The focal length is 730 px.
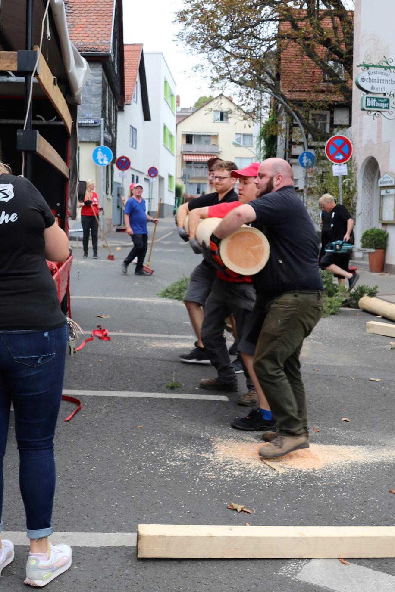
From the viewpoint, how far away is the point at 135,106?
45.3 metres

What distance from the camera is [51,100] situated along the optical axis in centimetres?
578

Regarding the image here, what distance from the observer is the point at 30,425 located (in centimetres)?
290

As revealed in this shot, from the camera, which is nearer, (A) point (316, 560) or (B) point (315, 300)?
(A) point (316, 560)

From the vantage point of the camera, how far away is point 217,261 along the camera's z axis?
505 cm

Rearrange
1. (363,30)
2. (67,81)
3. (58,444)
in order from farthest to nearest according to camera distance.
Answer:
(363,30) → (67,81) → (58,444)

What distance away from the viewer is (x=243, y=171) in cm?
498

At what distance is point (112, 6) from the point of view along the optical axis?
30565 mm

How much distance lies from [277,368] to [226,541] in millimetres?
1493

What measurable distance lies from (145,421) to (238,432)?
68 centimetres

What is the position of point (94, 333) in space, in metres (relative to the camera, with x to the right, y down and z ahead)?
(-1.18, 0.43, 8.43)

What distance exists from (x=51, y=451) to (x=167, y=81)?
6318 cm

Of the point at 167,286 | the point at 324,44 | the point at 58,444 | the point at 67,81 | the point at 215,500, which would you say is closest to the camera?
the point at 215,500

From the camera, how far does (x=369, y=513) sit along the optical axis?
375 cm

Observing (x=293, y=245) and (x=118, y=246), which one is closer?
(x=293, y=245)

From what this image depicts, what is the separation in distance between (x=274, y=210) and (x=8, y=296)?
2.02 meters

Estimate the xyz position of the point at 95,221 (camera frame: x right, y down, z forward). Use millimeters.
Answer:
(-2859, -2104, 20607)

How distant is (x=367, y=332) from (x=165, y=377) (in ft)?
12.7

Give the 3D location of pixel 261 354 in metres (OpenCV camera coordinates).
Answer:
(0.40, 0.37, 4.54)

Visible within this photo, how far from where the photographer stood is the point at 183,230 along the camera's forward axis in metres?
6.55

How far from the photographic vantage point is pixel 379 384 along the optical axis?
672 cm

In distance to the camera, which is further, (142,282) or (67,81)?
(142,282)

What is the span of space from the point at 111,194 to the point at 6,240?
115 feet
